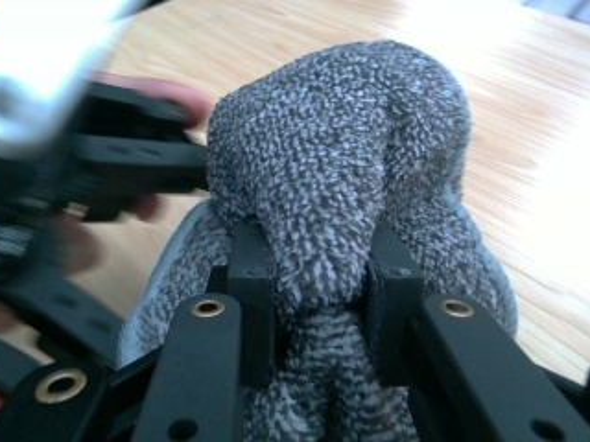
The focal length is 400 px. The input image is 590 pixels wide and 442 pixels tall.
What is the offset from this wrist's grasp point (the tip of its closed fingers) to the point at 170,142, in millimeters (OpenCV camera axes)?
(-48, -34, 28)

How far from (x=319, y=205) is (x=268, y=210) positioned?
0.011 metres

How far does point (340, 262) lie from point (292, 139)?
0.029 m

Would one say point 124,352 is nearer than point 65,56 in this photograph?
No

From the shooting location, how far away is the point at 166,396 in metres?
0.050

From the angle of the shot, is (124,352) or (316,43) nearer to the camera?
(124,352)

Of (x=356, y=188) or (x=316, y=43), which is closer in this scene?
(x=356, y=188)

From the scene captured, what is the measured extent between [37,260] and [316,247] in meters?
0.070

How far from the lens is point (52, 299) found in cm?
9.3

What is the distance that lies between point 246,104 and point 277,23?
377 mm

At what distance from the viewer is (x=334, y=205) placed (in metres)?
0.081

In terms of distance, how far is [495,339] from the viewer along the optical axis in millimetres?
64

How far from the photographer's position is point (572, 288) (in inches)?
9.13

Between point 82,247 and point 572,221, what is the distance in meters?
0.282

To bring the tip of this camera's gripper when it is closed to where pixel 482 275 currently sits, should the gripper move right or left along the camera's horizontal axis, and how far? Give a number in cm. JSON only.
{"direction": "right", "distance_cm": 4.0}

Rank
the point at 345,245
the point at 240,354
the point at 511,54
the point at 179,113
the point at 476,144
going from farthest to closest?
the point at 511,54
the point at 476,144
the point at 179,113
the point at 345,245
the point at 240,354

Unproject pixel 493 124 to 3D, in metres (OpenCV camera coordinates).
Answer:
(0.156, -0.076, 0.322)

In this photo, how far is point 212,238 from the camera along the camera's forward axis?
9.7 centimetres

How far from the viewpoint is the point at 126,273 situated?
0.232 metres

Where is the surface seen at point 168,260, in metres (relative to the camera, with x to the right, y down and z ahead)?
(-0.030, 0.009, 0.095)

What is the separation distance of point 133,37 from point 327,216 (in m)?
0.416

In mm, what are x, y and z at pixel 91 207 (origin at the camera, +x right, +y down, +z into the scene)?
(-68, -5, 130)

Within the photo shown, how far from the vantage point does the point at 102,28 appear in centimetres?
6.7

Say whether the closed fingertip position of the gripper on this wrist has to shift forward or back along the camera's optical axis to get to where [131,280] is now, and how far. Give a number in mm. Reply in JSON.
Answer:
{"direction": "forward", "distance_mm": 116}

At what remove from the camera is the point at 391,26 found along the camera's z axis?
422mm

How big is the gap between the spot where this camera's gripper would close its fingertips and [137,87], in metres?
0.086

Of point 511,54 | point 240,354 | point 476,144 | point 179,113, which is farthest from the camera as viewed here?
point 511,54
